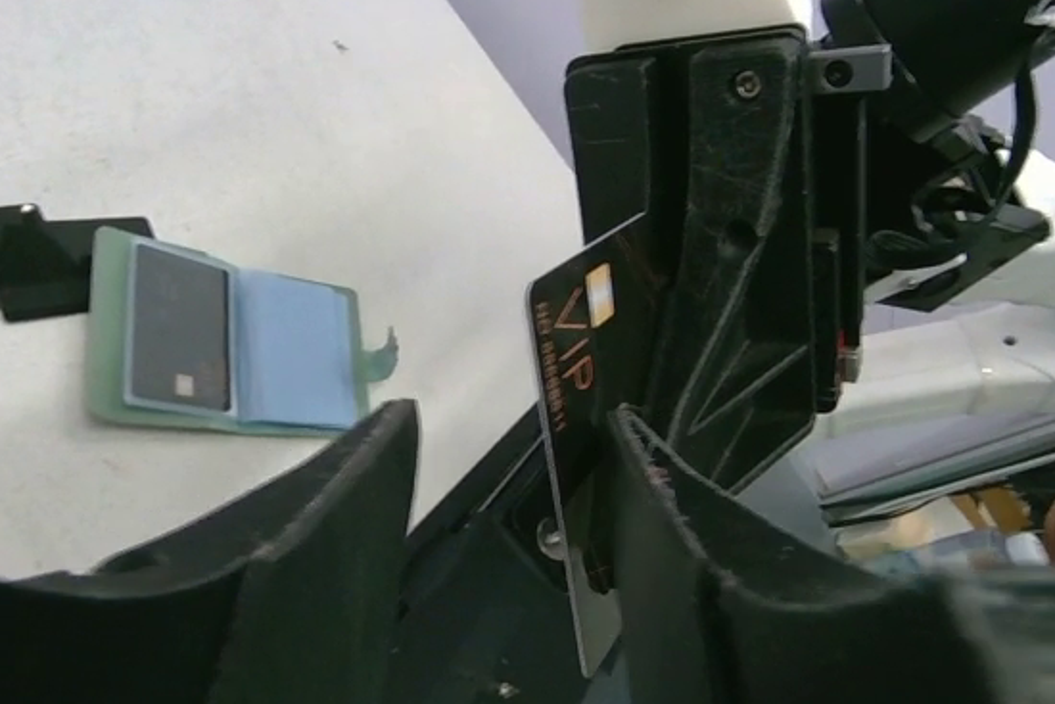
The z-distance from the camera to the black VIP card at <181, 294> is 39.8 centimeters.
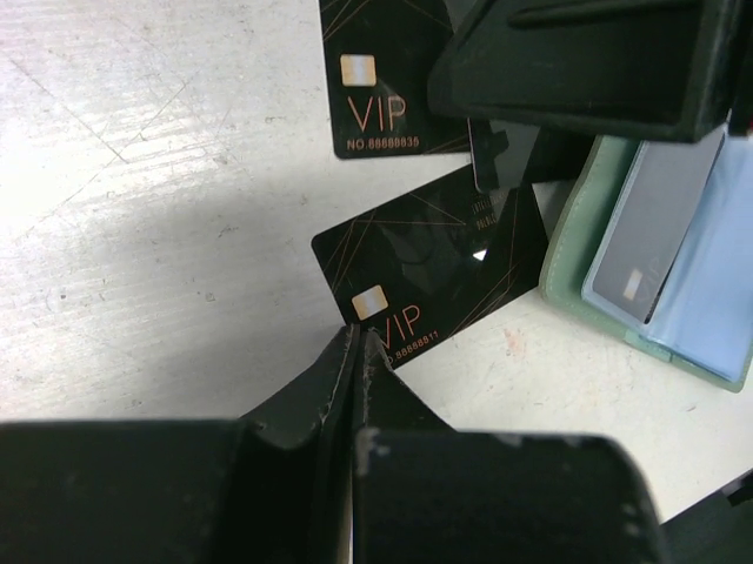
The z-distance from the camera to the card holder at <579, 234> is 15.9 centimeters.
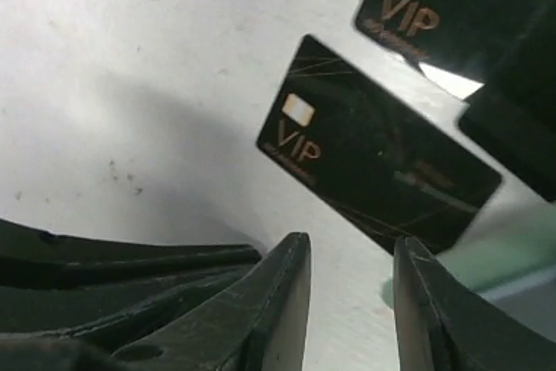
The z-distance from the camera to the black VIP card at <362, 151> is 20.7 centimeters.
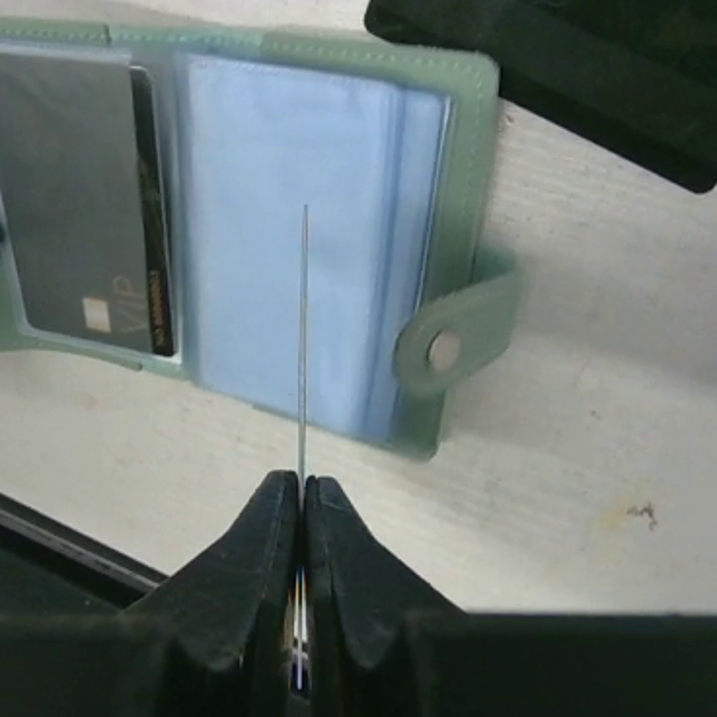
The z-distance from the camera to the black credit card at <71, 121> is 20.4 centimeters.
